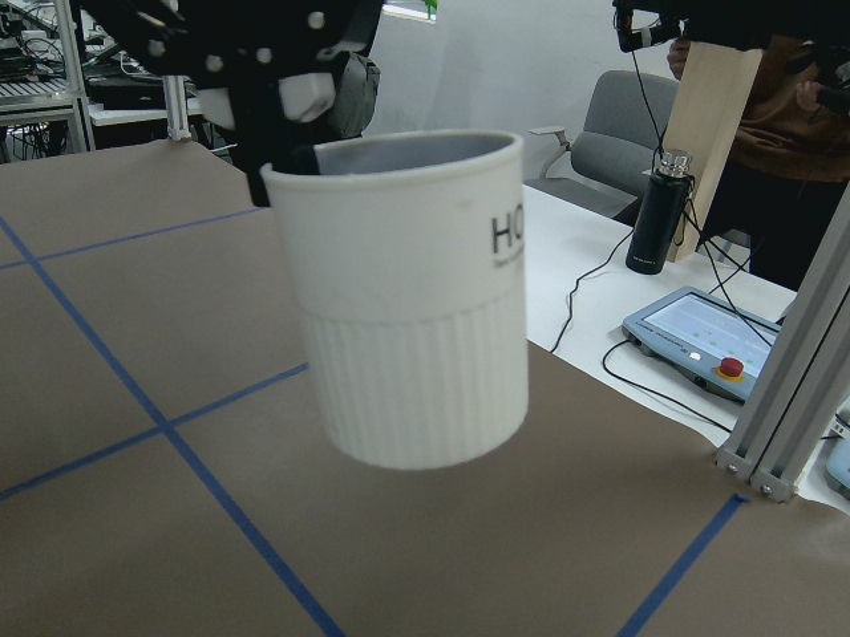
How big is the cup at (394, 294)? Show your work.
Physical size: about 14.3 cm
Edge pixels: (391, 135), (399, 467)
Apparent size = sqrt((399 - 391)^2 + (467 - 135)^2) = 332 px
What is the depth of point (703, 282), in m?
1.158
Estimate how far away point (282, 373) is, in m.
0.656
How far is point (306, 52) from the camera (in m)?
0.234
